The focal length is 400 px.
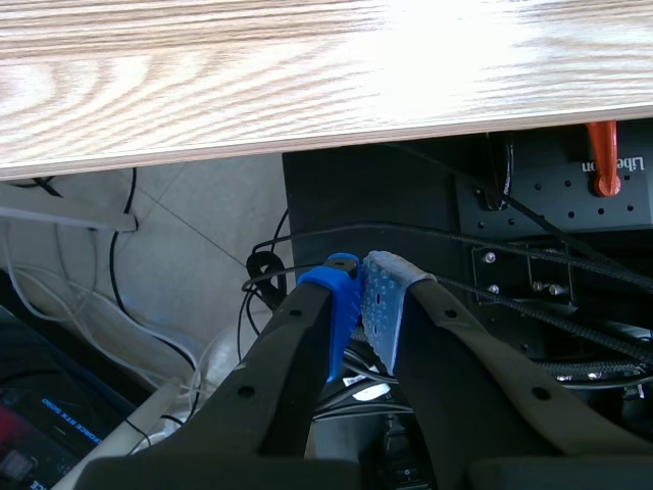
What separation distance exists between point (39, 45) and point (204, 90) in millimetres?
58

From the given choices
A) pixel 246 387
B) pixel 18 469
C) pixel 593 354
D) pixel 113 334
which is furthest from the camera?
pixel 113 334

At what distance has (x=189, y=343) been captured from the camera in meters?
0.842

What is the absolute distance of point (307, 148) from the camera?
0.149 meters

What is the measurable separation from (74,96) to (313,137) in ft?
0.276

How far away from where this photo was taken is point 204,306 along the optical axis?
843 mm

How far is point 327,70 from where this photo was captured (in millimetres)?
145

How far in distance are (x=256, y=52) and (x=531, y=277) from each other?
12.46 inches

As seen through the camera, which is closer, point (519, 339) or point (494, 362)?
point (494, 362)

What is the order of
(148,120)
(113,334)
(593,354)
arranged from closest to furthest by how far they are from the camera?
1. (148,120)
2. (593,354)
3. (113,334)

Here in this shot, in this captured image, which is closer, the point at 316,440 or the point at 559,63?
the point at 559,63

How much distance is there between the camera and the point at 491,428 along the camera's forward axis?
0.230 ft

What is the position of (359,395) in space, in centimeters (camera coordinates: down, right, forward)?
(12.7, 2.7, 35.9)

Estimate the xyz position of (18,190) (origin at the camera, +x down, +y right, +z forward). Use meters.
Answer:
(-0.088, -0.432, 0.552)

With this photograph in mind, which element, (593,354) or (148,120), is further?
(593,354)

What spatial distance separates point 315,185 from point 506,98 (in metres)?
0.231

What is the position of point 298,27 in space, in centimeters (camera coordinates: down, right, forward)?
(-8.2, -1.1, 14.4)

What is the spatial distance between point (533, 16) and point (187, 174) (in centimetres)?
78.7

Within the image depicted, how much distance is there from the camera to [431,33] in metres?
0.147

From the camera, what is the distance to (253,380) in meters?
0.071

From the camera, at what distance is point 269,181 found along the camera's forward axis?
84.9cm

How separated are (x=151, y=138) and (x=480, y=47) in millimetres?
125

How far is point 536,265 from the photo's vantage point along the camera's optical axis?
0.362m
